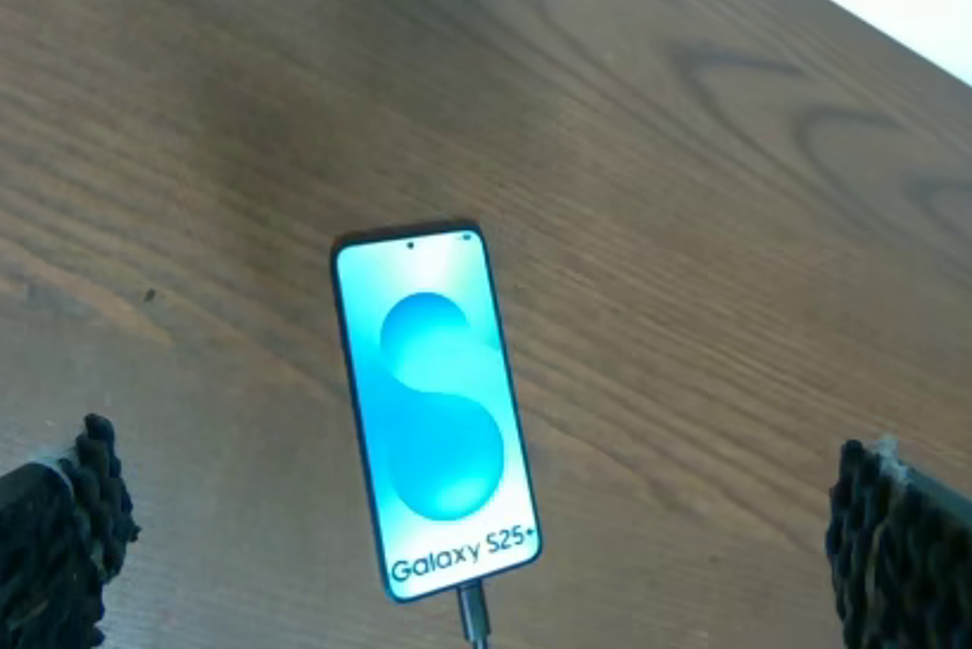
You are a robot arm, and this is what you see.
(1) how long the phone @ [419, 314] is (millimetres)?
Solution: 158 mm.
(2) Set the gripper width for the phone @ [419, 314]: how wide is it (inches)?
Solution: 2.9 in.
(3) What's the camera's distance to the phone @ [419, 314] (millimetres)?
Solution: 354 mm.
